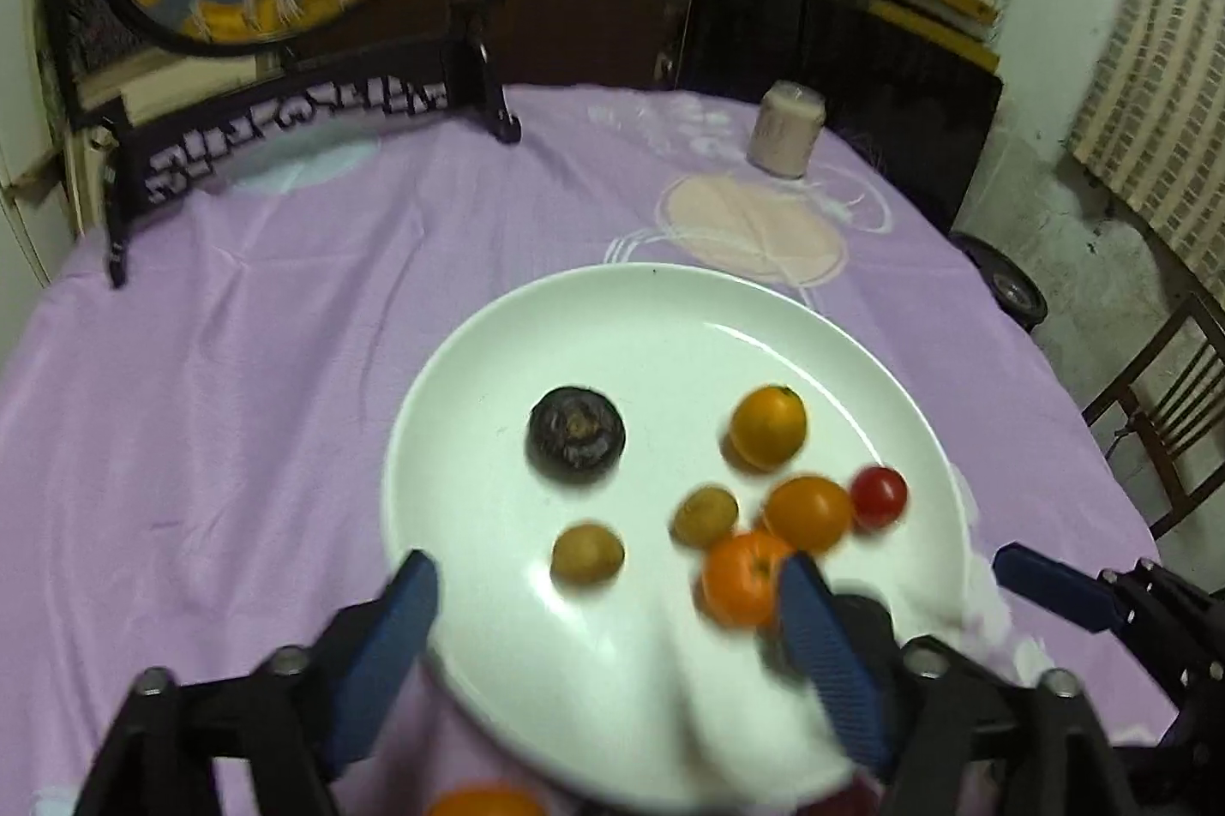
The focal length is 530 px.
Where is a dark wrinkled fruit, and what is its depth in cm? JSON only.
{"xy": [577, 434], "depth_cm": 21.1}
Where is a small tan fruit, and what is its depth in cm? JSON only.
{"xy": [589, 552], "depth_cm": 18.2}
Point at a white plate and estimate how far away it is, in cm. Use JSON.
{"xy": [452, 404], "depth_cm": 21.5}
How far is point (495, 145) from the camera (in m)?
0.432
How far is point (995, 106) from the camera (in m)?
1.002
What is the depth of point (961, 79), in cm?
95.8
